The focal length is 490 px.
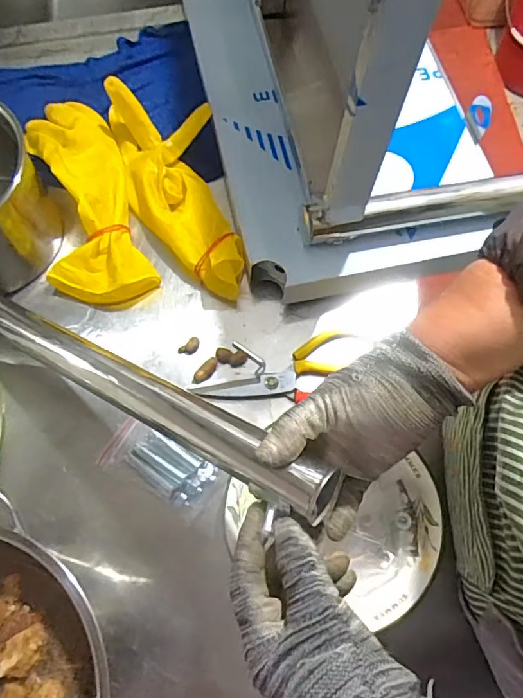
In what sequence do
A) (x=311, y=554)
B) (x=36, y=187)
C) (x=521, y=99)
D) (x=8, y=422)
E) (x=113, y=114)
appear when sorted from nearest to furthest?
(x=311, y=554) < (x=8, y=422) < (x=36, y=187) < (x=113, y=114) < (x=521, y=99)

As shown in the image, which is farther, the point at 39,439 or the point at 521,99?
the point at 521,99

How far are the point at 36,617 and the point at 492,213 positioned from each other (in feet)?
1.814

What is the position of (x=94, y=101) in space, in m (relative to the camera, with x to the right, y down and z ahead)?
(-0.213, -0.315, 0.618)

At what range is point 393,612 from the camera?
0.379m

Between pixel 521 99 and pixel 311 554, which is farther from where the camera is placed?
pixel 521 99

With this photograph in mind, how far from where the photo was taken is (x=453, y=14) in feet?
5.420

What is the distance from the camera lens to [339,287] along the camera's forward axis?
491mm

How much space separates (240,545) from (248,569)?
0.049ft

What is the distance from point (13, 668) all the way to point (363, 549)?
11.57 inches

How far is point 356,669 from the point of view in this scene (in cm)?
23.9

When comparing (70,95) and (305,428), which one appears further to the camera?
(70,95)

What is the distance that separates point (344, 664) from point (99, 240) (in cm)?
44.1

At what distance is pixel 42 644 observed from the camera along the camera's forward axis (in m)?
0.393

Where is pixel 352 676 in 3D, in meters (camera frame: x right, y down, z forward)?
(0.044, 0.160, 0.238)

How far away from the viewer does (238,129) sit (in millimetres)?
540

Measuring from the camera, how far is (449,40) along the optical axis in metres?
1.729

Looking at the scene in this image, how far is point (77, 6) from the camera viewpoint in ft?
3.694

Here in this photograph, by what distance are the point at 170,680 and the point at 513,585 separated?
0.915 feet

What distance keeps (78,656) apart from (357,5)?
763 mm

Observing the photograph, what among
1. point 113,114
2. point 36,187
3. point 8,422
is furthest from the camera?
point 113,114

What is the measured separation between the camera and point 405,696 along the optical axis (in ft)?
0.786

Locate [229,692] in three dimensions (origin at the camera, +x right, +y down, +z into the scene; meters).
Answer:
(-0.026, 0.275, 0.390)
